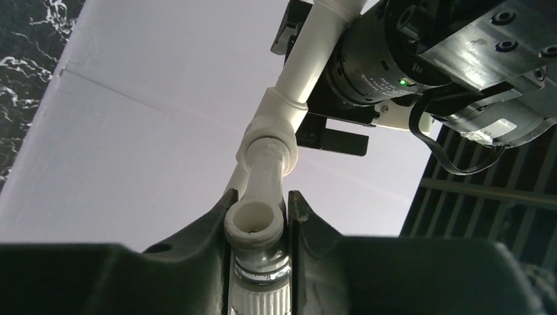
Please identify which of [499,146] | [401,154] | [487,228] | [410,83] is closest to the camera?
[410,83]

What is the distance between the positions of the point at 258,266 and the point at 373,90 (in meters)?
0.129

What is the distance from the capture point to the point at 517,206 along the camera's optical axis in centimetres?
165.8

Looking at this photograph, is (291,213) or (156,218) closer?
(291,213)

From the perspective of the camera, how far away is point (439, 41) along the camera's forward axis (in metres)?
0.111

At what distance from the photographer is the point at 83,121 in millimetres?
624

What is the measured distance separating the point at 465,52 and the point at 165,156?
2.190ft

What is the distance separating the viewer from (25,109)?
1.786 ft

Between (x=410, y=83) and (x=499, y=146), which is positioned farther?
(x=499, y=146)

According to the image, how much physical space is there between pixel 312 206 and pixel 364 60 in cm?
64.9

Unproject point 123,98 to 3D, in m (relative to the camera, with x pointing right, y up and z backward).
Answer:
(-0.355, 0.140, -0.644)

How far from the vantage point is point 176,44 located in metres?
0.667

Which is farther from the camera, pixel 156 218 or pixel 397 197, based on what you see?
pixel 397 197

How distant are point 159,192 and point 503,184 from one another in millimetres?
2012

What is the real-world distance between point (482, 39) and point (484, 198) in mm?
2165

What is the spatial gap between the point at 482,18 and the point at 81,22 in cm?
74.5

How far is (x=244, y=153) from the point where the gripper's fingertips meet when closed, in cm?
4.0

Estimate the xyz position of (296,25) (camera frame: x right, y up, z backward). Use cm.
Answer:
(1.6, 12.0, -25.3)

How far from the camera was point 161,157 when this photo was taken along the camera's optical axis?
678 mm

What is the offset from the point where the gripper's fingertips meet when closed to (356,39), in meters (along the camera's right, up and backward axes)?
(0.052, 0.087, -0.013)

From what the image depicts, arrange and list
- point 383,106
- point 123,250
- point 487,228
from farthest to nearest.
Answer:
point 487,228
point 383,106
point 123,250

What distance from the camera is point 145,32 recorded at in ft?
2.120

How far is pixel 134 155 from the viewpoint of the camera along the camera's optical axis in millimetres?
661

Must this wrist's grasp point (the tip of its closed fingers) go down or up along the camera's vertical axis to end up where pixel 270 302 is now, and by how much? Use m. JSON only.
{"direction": "down", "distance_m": 0.039}

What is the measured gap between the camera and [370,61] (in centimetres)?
15.8

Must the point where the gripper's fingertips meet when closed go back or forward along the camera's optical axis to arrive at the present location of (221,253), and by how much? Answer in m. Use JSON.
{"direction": "back", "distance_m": 0.061}

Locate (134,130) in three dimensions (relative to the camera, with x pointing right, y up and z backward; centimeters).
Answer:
(-33.4, 7.0, -65.7)
